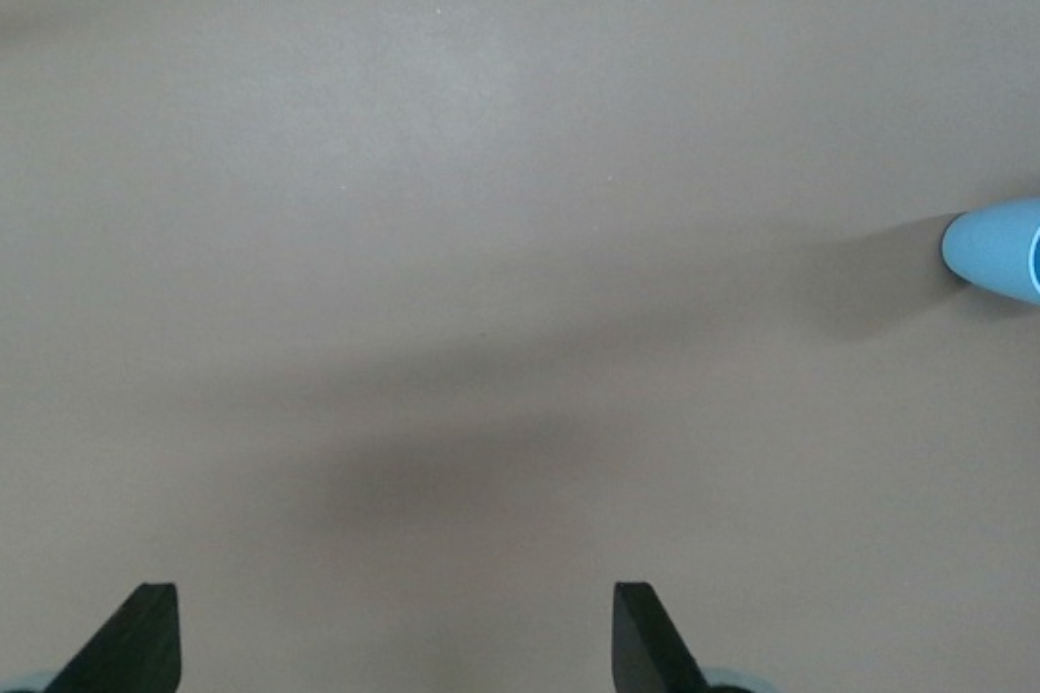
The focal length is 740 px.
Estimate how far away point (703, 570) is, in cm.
61.4
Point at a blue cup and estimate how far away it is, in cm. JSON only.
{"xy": [1000, 250], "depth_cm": 51.4}
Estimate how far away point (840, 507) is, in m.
0.609
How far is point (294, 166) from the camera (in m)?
0.559
